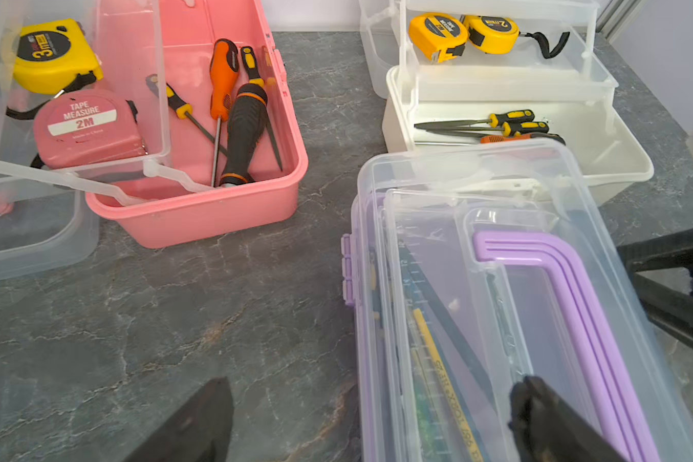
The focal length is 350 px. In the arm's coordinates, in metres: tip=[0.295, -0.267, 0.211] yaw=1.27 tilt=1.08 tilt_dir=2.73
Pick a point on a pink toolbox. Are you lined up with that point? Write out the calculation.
Pink toolbox: pixel (175, 217)
Where the gripper would land if it went straight down: (313, 434)
Offset right in the image ≈ -0.120 m
Offset up in the image ≈ 0.129 m
Image right, in the arm's axes = (cos(yaw), sin(yaw)) = (cos(1.27), sin(1.27)) = (0.296, 0.955)
Image up, in the arm's axes = (-sin(yaw), cos(yaw)) = (-0.955, 0.296)
Move = offset right × image right + offset up × image up = -0.120 × (0.296, 0.955) + 0.129 × (-0.955, 0.296) = (-0.159, -0.076) m
Target = tip + move = (0.295, -0.267) + (-0.159, -0.076) = (0.136, -0.343) m
Length of the move = √((-0.159)² + (-0.076)²) = 0.176 m
Lined up (within 0.02 m)? 0.176 ≥ 0.02, so no
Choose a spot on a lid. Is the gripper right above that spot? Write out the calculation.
Lid: pixel (513, 243)
Where the gripper would land if it went straight down: (313, 434)
Offset right in the image ≈ 0.090 m
Offset up in the image ≈ 0.077 m
Image right, in the arm's axes = (cos(yaw), sin(yaw)) = (cos(1.27), sin(1.27)) = (0.296, 0.955)
Image up, in the arm's axes = (-sin(yaw), cos(yaw)) = (-0.955, 0.296)
Move = offset right × image right + offset up × image up = 0.090 × (0.296, 0.955) + 0.077 × (-0.955, 0.296) = (-0.047, 0.109) m
Target = tip + move = (0.295, -0.267) + (-0.047, 0.109) = (0.248, -0.158) m
Length of the move = √((-0.047)² + 0.109²) = 0.119 m
Lined up (within 0.02 m)? 0.119 ≥ 0.02, so no
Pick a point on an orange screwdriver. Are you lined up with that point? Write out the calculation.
Orange screwdriver: pixel (223, 70)
Where the gripper would land if it went straight down: (313, 434)
Offset right in the image ≈ -0.127 m
Offset up in the image ≈ 0.316 m
Image right, in the arm's axes = (cos(yaw), sin(yaw)) = (cos(1.27), sin(1.27)) = (0.296, 0.955)
Image up, in the arm's axes = (-sin(yaw), cos(yaw)) = (-0.955, 0.296)
Move = offset right × image right + offset up × image up = -0.127 × (0.296, 0.955) + 0.316 × (-0.955, 0.296) = (-0.339, -0.028) m
Target = tip + move = (0.295, -0.267) + (-0.339, -0.028) = (-0.044, -0.295) m
Length of the move = √((-0.339)² + (-0.028)²) = 0.340 m
Lined up (within 0.02 m)? 0.340 ≥ 0.02, so no
